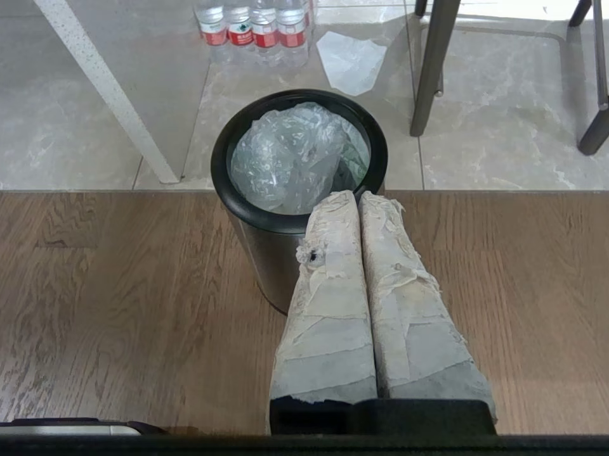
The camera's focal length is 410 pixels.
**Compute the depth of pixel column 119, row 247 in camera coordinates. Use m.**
That's 0.828 m.

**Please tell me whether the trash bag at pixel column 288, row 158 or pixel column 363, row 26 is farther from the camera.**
Pixel column 363, row 26 lies farther out.

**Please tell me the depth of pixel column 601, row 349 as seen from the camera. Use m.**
It's 0.659 m away.

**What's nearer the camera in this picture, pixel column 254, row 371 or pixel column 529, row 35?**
Pixel column 254, row 371, I think.

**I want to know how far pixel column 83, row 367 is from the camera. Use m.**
The camera is 0.721 m from pixel column 83, row 367.

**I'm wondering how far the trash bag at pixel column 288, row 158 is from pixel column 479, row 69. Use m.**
Roughly 0.742 m.

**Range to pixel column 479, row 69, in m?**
0.987 m from the camera.

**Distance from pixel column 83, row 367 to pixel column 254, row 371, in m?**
Somewhere around 0.301 m.

